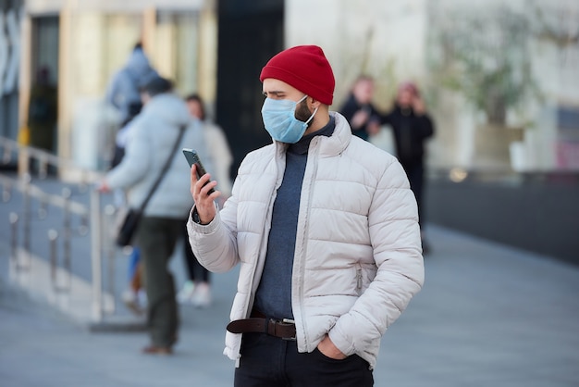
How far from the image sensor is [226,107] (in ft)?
94.3

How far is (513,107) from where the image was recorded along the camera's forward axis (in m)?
22.7

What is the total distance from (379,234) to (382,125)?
530 inches

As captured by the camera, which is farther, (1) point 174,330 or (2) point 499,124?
(2) point 499,124

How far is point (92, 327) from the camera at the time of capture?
1367cm

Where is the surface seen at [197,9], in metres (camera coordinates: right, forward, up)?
(-1.51, 29.54, 3.01)

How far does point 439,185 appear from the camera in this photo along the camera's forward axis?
2308 cm

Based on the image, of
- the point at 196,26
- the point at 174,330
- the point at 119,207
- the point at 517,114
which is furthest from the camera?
the point at 196,26

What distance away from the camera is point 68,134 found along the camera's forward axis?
31.9m

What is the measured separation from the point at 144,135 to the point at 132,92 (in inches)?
215

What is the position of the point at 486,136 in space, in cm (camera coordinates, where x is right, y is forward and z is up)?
(253, 2308, 73)

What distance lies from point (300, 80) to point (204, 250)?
25.0 inches

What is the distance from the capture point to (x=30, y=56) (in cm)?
3272

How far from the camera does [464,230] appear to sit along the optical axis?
22.4 m

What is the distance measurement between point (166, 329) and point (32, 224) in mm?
9168

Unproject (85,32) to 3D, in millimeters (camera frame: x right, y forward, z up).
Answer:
(-3581, 31607, 2817)

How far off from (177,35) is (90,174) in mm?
15315

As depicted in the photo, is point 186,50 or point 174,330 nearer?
point 174,330

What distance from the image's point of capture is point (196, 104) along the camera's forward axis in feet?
51.2

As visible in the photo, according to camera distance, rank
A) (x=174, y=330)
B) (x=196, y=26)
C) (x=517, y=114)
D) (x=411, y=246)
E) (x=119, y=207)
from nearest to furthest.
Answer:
(x=411, y=246) → (x=174, y=330) → (x=119, y=207) → (x=517, y=114) → (x=196, y=26)

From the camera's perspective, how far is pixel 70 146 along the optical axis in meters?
31.9

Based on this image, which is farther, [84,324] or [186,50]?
[186,50]

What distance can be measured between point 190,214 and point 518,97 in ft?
56.3
